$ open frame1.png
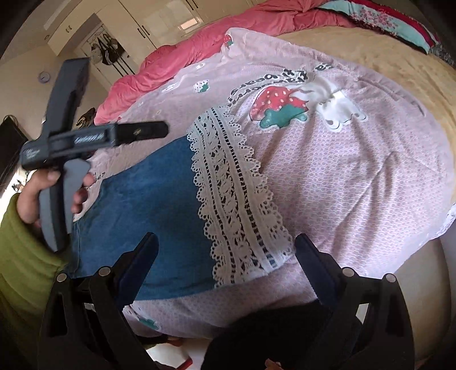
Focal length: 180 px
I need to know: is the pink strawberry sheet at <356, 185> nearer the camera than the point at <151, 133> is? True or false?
true

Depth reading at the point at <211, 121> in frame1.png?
Its depth is about 20.4 centimeters.

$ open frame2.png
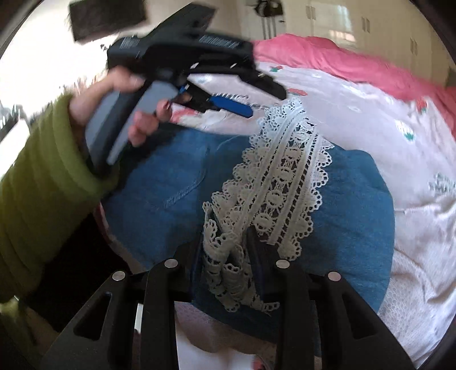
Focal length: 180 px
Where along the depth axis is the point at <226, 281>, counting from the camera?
The camera is 9.7 centimeters from the point at <226, 281>.

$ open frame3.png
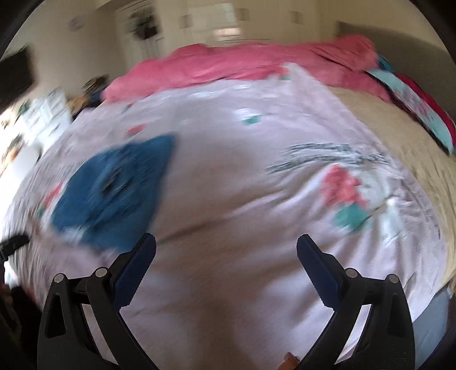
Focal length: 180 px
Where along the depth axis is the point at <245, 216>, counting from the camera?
The depth is 19.0 centimeters.

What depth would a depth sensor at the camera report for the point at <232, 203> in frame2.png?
Somewhere near 12.6 centimeters.

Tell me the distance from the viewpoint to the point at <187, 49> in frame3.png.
Approximately 115.1 centimeters.

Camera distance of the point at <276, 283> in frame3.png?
13.2 centimeters or so.

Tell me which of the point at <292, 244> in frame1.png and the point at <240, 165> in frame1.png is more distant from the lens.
The point at <240, 165> in frame1.png is the more distant one.

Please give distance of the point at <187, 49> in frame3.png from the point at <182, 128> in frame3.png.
That's roughly 136.2 centimeters.

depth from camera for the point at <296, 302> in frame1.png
The point at <296, 302> in frame1.png sits about 10.5 centimeters away.

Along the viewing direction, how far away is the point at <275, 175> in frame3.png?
23.3 centimeters, roughly.

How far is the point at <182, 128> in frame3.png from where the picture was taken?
The point at <182, 128> in frame3.png sits about 36.1 centimeters away.

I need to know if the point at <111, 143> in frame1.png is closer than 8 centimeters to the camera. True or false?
false

